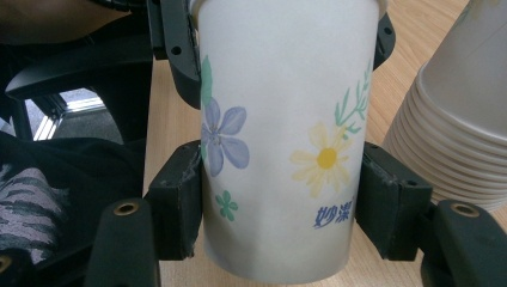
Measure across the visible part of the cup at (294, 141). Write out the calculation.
True span: about 4.9 cm
Edge pixels: (201, 141), (364, 141)
Span in the image = 364 - 201 = 163 px
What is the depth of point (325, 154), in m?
0.07
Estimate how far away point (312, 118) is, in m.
0.07
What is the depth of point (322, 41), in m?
0.06
